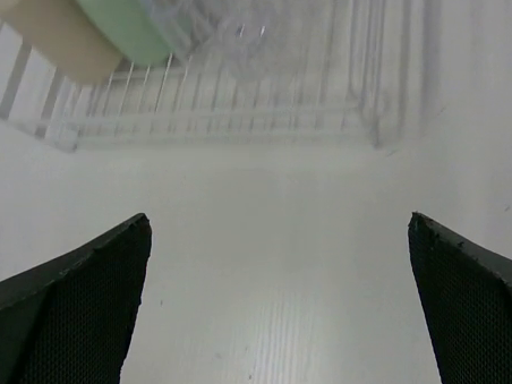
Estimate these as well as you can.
How far ahead of your fingertips is the dish rack at [344, 94], counting only the way the gripper faces?
Answer:
0.280 m
lateral delta fingertips to the beige tumbler at [27, 0]
Answer:
left 0.252 m
how much further forward from the fingertips to the beige tumbler at [27, 0]
Answer:
0.329 m
